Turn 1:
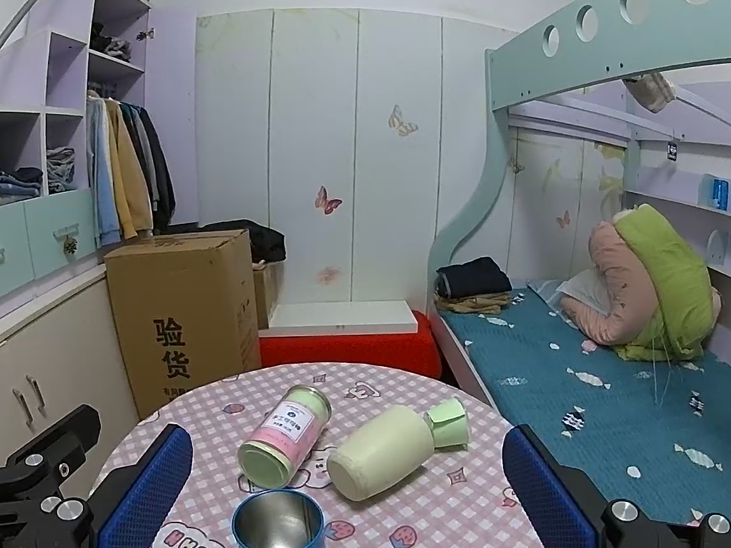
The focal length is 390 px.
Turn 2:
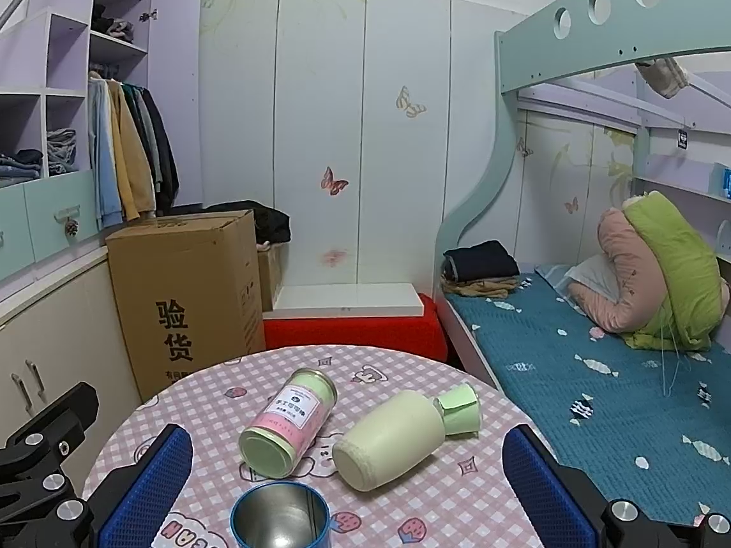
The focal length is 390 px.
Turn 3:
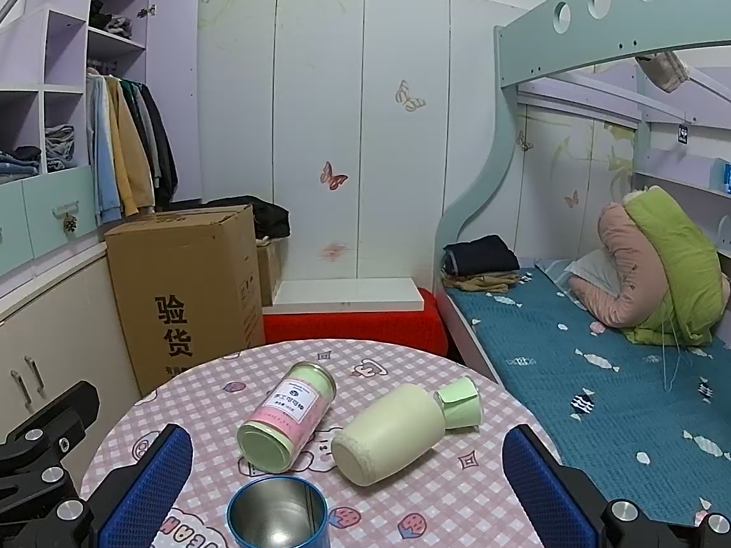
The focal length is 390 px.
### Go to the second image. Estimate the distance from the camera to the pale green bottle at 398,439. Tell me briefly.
Looks like 387 millimetres.

